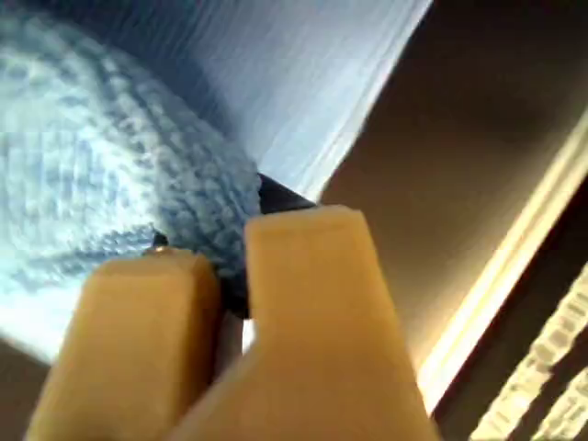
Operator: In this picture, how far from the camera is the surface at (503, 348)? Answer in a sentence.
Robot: The distance from the camera to the surface at (503, 348) is 18.4 inches.
